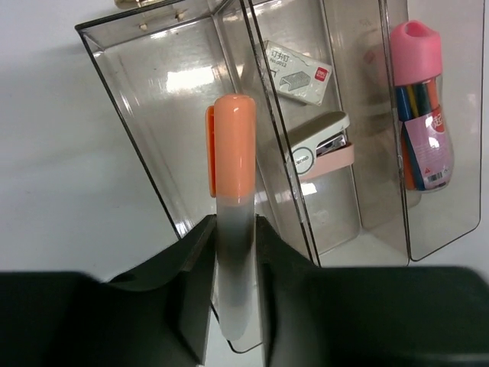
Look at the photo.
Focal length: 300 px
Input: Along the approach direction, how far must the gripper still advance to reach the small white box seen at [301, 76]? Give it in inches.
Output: ~4.4 in
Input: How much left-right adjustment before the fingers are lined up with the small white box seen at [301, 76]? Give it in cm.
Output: right by 4.6 cm
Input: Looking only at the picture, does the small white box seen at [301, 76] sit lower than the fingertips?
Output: no
